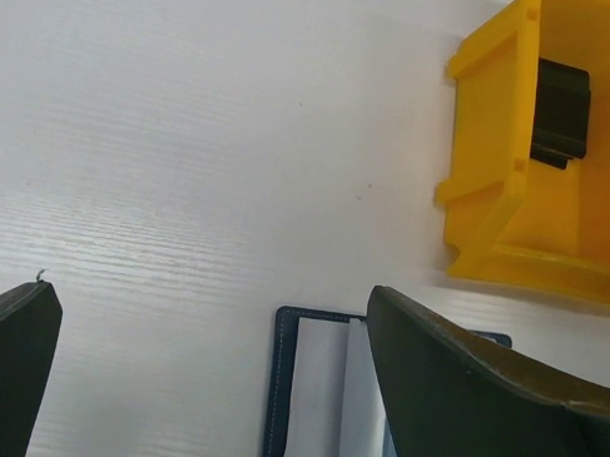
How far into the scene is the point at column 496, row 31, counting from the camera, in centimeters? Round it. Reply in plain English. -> Along the camera's viewing axis, the point at column 496, row 31 is 34 cm out.
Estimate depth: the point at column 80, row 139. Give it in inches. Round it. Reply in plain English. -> From the viewpoint of this photo, the point at column 80, row 139 is 12 in away.
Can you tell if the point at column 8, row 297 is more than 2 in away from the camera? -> Yes
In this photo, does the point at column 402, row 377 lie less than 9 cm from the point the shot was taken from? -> No
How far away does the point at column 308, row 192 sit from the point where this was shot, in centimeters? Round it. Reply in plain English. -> The distance from the camera to the point at column 308, row 192 is 34 cm.
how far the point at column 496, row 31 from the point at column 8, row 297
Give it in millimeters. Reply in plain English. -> Measured in 3D, the distance from the point at column 496, row 31 to the point at column 8, row 297 is 317 mm.
